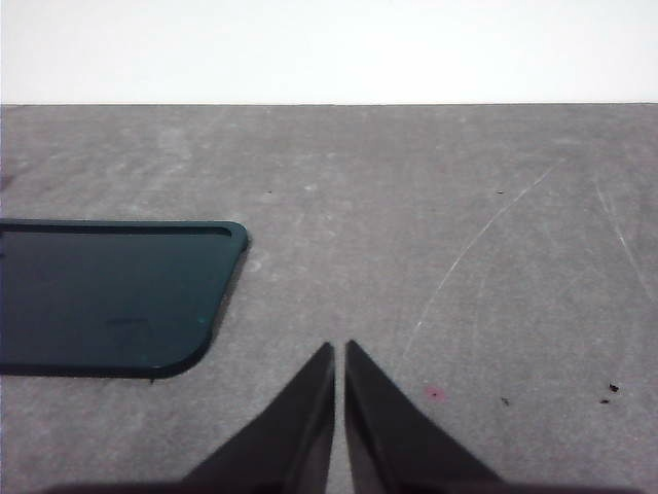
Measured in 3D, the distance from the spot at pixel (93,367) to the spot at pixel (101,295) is 2.8 in.
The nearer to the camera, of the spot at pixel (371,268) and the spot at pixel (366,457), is the spot at pixel (366,457).
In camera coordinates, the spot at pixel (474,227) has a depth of 15.5 in.
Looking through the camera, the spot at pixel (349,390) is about 4.1 in away.
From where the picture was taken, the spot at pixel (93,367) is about 10.4 in away.
